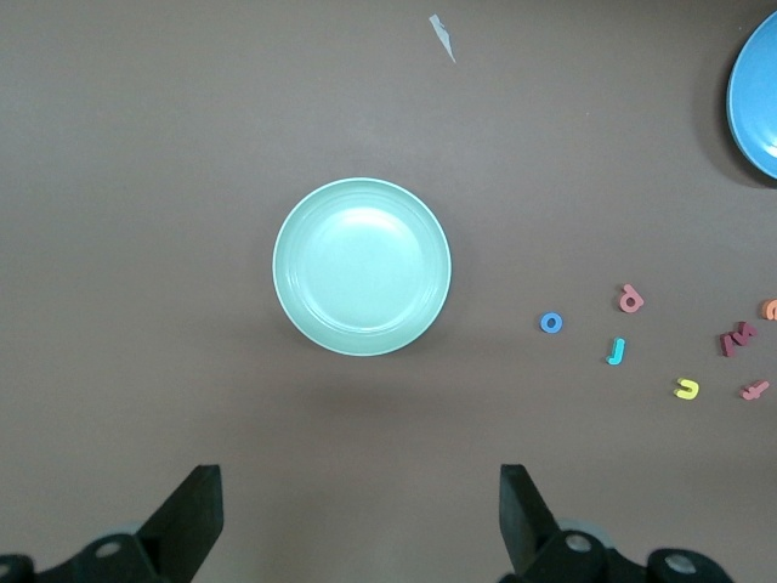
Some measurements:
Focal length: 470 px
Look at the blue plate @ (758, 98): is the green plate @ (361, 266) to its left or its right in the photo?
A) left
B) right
A
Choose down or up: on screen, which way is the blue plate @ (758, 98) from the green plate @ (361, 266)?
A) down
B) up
B
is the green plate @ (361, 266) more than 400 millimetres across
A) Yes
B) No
B
